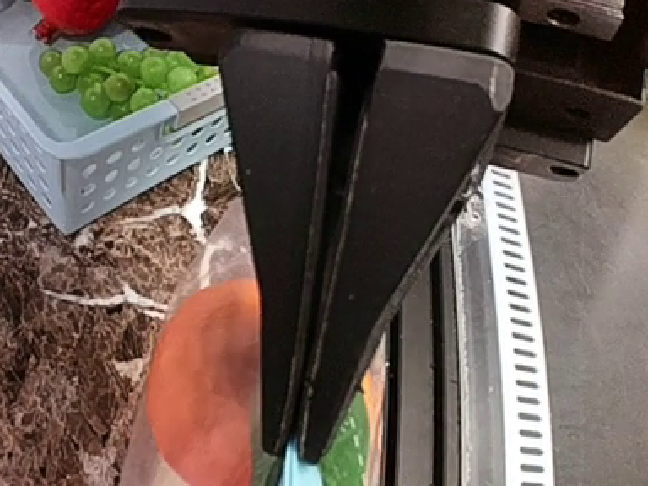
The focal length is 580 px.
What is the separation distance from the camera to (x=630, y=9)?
0.280ft

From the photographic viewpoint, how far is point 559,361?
1.185 ft

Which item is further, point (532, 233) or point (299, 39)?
point (532, 233)

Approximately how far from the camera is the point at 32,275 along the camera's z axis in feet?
0.903

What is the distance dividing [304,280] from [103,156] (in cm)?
19.4

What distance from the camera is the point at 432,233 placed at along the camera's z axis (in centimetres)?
8.9

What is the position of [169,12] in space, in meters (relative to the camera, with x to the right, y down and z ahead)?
(-0.026, -0.040, 0.092)

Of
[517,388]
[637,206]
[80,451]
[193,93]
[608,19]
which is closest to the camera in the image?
[608,19]

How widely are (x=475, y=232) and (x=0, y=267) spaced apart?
11.91 inches

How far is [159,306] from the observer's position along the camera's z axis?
0.958 feet

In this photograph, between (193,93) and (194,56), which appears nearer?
(194,56)

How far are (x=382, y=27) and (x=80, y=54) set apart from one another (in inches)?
11.80

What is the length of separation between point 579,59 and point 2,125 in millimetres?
277

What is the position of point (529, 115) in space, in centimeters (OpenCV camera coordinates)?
(4.6, -2.8, 12.2)

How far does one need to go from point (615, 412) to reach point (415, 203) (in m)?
0.350

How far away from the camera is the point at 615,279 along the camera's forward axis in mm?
429

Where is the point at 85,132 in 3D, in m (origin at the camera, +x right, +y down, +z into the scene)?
(-0.146, -0.069, 0.331)

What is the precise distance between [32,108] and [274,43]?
0.303 m

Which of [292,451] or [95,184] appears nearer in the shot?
[292,451]

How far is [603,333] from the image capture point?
1.282 ft

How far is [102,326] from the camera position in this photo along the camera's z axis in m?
0.275

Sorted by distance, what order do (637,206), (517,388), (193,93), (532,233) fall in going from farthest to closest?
(637,206) > (532,233) > (517,388) > (193,93)

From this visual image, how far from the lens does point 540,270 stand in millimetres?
401
